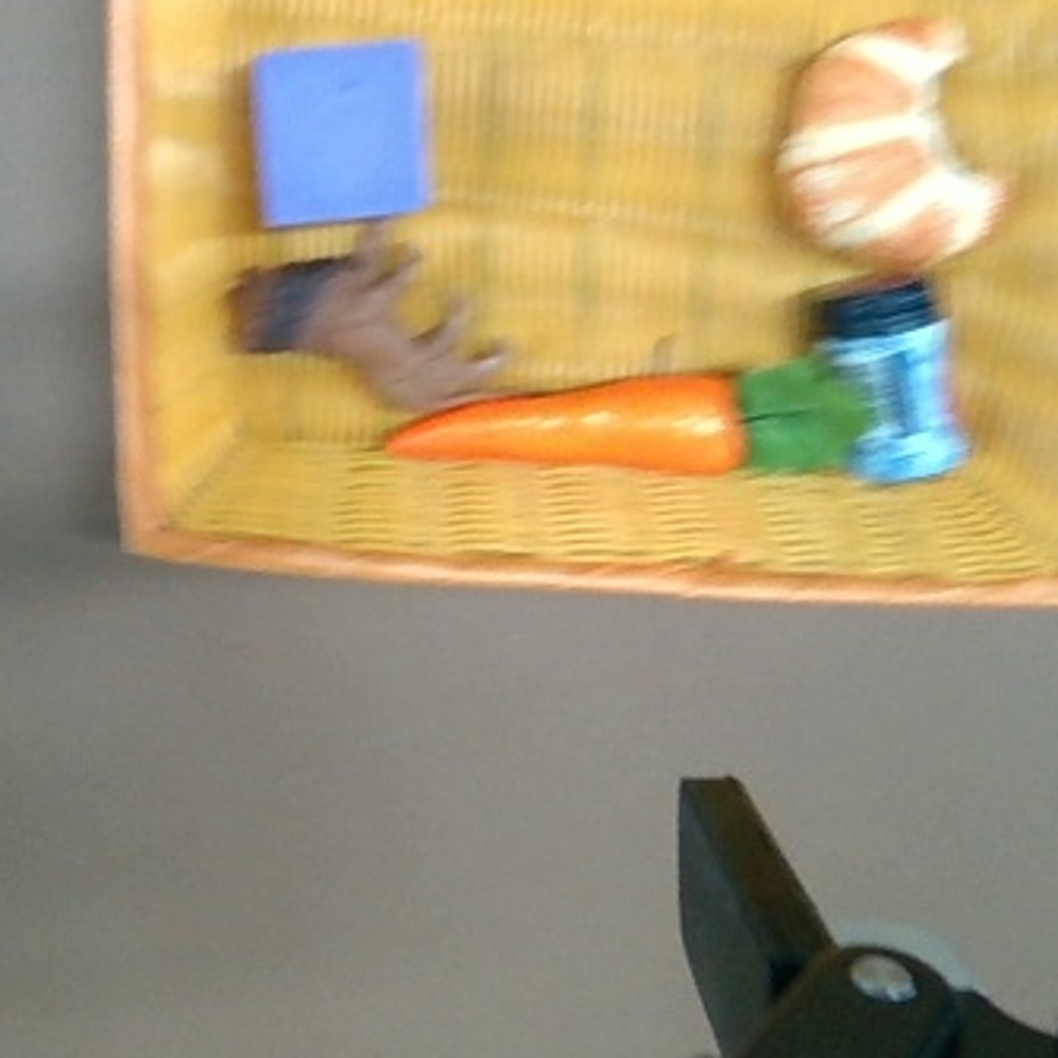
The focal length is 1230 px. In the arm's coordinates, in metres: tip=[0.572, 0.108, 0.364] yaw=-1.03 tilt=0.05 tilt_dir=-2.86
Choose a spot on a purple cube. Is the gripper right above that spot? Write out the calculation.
Purple cube: pixel (339, 112)
Going straight down, the gripper lands at: (380, 370)
Offset right in the image ≈ -0.012 m
Offset up in the image ≈ 0.101 m
Image right, in the arm's axes = (cos(yaw), sin(yaw)) = (cos(-1.03), sin(-1.03)) = (0.515, -0.857)
Image up, in the arm's axes = (-sin(yaw), cos(yaw)) = (0.857, 0.515)
Move = offset right · image right + offset up · image up = -0.012 · (0.515, -0.857) + 0.101 · (0.857, 0.515) = (0.080, 0.062) m
New position = tip + move = (0.572, 0.108) + (0.080, 0.062) = (0.652, 0.170) m
Distance to move = √(0.080² + 0.062²) = 0.101 m
Lined up (within 0.02 m)? 0.101 ≥ 0.02, so no
